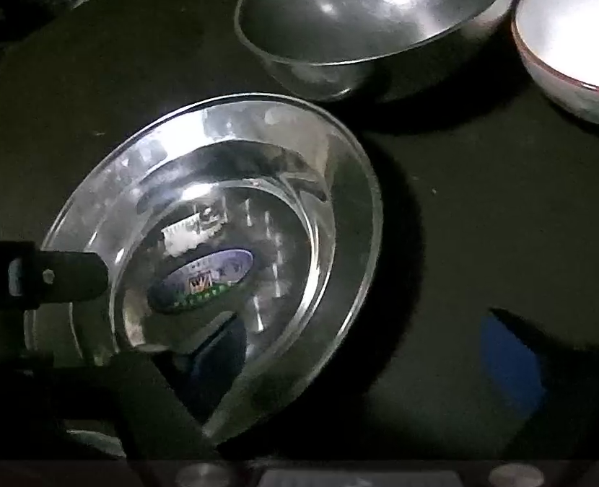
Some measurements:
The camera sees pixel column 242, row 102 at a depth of 22.6 cm.
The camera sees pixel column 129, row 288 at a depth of 23.2 cm.
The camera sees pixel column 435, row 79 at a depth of 19.3 cm.
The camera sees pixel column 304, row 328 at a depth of 18.2 cm.
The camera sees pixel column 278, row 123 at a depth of 21.8 cm.
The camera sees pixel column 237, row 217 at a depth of 22.9 cm.
